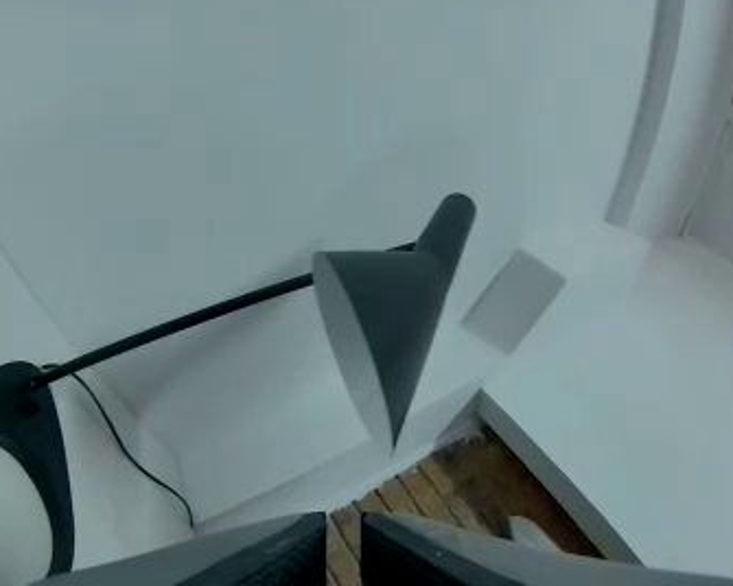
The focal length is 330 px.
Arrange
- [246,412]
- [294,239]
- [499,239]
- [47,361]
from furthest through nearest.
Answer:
[499,239] → [246,412] → [294,239] → [47,361]

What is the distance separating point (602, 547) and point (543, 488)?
185 millimetres

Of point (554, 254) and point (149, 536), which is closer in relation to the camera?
point (149, 536)

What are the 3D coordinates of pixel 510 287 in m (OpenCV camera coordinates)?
(0.318, -0.018, 0.713)

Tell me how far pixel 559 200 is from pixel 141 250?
2.690ft

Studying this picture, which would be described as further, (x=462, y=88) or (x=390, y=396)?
(x=462, y=88)

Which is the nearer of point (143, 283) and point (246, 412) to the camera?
point (143, 283)

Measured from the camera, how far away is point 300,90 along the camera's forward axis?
0.34 metres

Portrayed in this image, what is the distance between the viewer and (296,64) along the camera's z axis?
32.6cm

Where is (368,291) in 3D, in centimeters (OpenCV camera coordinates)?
(0.1, -0.1, 18.0)

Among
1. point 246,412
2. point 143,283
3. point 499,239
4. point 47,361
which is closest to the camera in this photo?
point 47,361

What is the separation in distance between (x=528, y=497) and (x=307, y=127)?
0.77 m

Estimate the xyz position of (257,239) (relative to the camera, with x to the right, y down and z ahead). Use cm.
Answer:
(-13.4, -6.9, 40.1)

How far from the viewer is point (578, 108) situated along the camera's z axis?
0.60 metres

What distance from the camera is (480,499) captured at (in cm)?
58.8

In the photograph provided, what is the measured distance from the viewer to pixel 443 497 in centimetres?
59.6

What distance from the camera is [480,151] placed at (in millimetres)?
528

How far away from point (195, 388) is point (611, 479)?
745mm

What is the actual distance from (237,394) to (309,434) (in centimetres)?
14.2

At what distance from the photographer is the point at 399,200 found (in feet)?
1.61

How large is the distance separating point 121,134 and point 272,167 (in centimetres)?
16.3

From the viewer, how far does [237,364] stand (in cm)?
46.9

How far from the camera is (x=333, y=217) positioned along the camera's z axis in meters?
0.45
